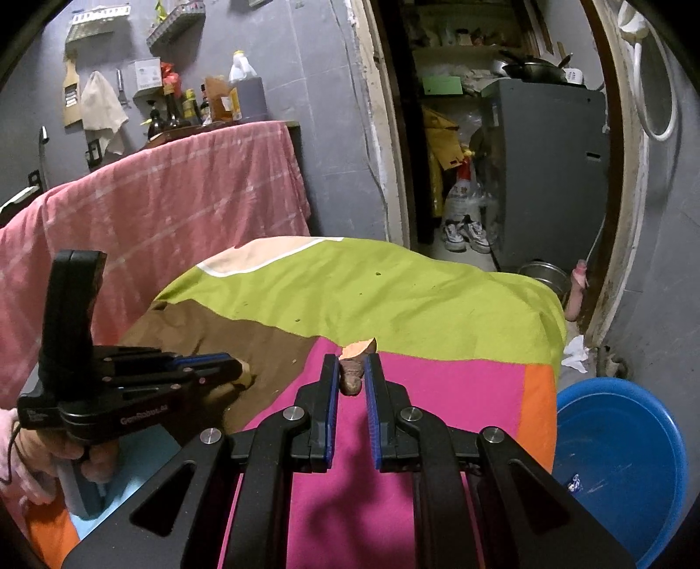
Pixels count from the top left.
Input: camera to the surface at x=270, y=257 distance pls
A: 37.9 cm
B: 23.0 cm
C: 13.9 cm
Output: A
Input: I'd like to know the distance between the surface at x=346, y=412 and the surface at x=522, y=368.
A: 12.4 cm
B: 22.5 cm
Output: A
Input: Give the depth of the surface at x=296, y=507 relative to the camera.
A: 4.0 cm
B: 19.4 cm
C: 11.4 cm
D: 6.7 cm
Output: C
Input: The surface at x=132, y=390 is how far from the camera?
A: 64.8 cm
B: 20.2 cm
C: 36.2 cm
D: 11.3 cm
Output: D
Input: farther from camera: the surface at x=346, y=412 or the surface at x=178, y=127?
A: the surface at x=178, y=127
B: the surface at x=346, y=412
Output: A
